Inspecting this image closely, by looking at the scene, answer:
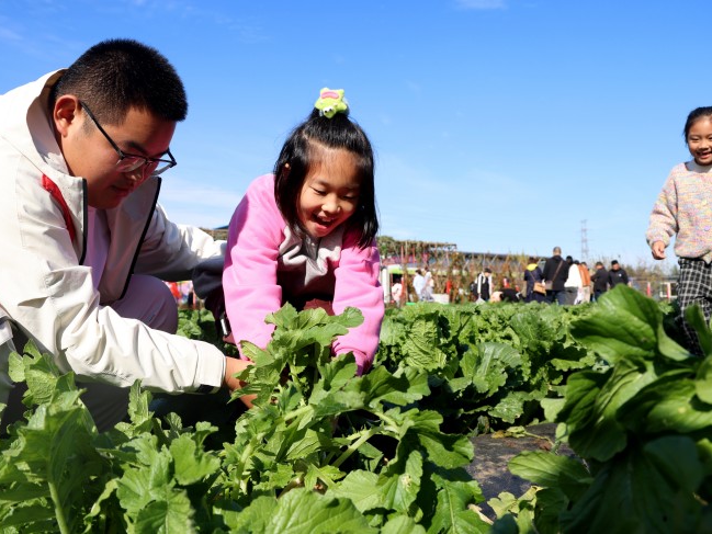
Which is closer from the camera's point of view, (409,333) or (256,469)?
(256,469)

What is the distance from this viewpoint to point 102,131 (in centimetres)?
225

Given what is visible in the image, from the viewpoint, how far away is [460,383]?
3.71 m

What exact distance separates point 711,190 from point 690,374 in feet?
16.2

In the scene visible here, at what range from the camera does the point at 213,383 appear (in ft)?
7.01

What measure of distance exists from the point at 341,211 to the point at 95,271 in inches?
39.6

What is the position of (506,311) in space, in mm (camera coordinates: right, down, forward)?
(1834, 550, 8626)

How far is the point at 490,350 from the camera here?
166 inches

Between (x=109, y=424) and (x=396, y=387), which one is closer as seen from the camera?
(x=396, y=387)

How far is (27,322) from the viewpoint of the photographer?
6.55ft

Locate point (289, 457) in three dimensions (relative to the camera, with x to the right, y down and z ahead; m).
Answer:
(-0.16, 0.45, 1.64)

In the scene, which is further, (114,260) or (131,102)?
(114,260)

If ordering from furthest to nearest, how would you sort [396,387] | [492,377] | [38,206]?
[492,377] > [38,206] > [396,387]

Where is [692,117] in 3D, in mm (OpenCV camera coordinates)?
(2534, -1124, 5370)

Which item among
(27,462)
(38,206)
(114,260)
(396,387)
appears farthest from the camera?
(114,260)

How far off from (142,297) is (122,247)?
38cm

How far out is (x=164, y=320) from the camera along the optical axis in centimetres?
331

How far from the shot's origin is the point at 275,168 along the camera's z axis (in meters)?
3.14

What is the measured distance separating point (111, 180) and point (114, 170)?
0.16ft

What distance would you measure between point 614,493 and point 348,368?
0.82m

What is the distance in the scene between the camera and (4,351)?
196cm

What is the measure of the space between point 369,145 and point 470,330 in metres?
2.97

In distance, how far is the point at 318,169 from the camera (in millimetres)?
2846
